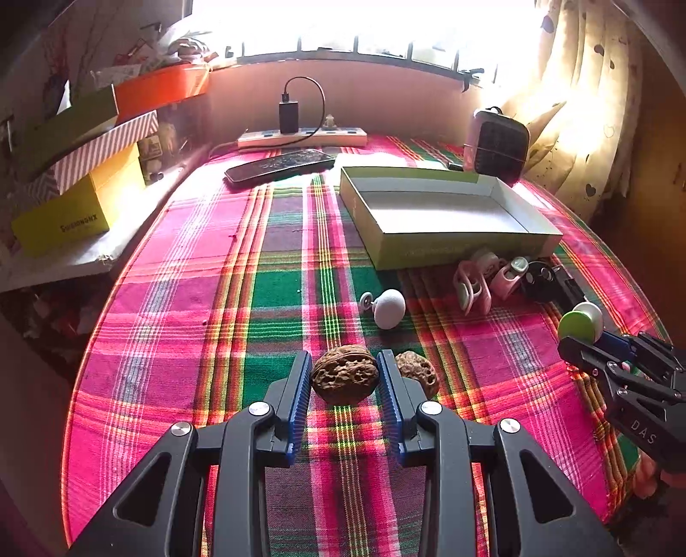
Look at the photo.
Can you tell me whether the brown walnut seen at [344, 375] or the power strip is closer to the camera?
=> The brown walnut
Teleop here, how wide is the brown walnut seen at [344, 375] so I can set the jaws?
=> 0.028 meters
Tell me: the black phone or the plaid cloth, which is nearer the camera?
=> The plaid cloth
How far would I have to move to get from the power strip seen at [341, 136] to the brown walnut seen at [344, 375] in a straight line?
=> 0.480 meters
